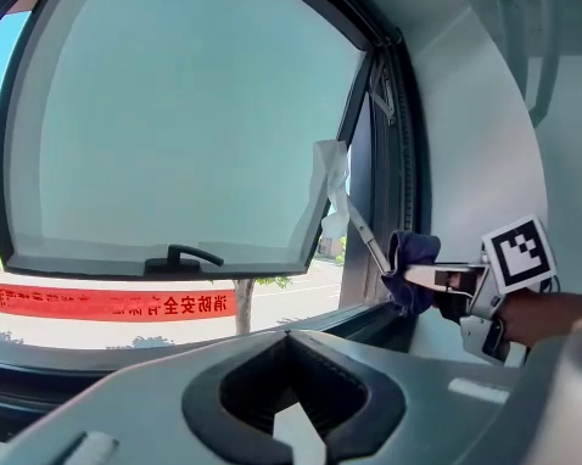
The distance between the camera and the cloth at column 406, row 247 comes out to twenty-five centimetres.
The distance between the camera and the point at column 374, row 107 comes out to forty-seven centimetres.
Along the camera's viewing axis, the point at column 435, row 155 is thirty-five centimetres out.
